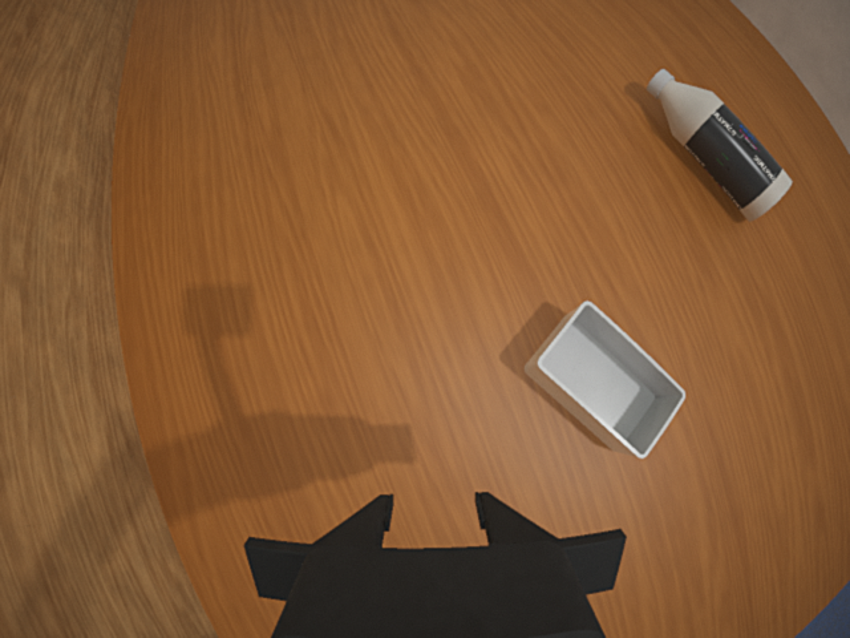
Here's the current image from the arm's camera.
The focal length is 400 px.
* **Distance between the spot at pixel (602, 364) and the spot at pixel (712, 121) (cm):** 24.0
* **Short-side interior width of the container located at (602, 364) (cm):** 5.1
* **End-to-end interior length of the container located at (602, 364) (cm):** 9.5
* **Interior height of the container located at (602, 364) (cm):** 4.0
